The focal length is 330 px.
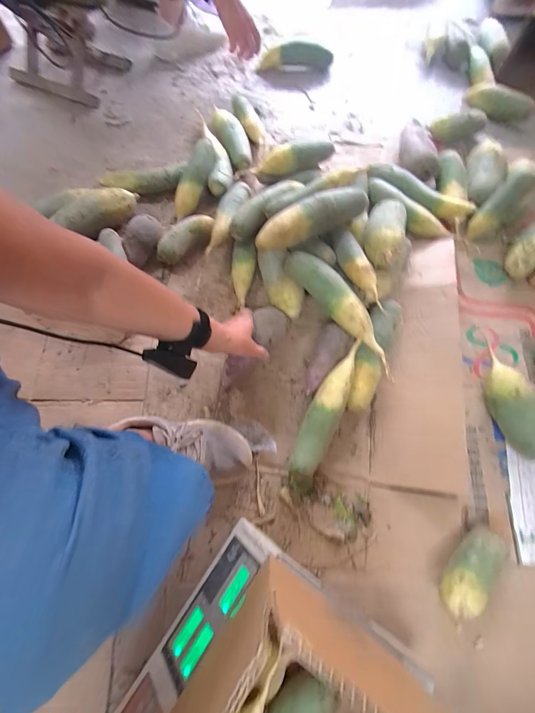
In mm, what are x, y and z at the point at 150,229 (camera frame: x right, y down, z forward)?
(-234, -253, 657)

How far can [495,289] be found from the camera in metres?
0.703

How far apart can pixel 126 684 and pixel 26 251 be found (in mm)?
607

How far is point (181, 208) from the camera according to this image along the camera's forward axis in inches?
29.72

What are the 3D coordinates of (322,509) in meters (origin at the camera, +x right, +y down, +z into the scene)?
(0.092, 0.257, 0.552)

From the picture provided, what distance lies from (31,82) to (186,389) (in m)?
0.949

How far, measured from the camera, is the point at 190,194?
720 millimetres

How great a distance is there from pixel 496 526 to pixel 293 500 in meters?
0.345

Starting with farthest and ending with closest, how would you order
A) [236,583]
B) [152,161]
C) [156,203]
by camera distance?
1. [152,161]
2. [156,203]
3. [236,583]

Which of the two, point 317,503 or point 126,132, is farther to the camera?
point 126,132

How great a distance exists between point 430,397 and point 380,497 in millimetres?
201

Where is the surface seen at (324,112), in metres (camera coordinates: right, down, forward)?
(0.158, -0.678, 0.911)

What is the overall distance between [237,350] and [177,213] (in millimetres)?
422

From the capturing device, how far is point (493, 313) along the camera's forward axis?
69.6cm

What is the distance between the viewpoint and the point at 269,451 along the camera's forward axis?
23.02 inches

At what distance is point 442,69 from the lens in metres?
0.982

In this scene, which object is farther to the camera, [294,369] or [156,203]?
[156,203]

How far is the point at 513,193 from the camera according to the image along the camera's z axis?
705mm

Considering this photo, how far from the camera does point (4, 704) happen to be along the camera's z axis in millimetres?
140

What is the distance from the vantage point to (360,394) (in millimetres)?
572

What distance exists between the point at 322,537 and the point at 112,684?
14.43 inches

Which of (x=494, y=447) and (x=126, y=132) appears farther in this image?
(x=126, y=132)

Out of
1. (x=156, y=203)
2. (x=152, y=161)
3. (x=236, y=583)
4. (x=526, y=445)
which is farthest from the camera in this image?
(x=152, y=161)
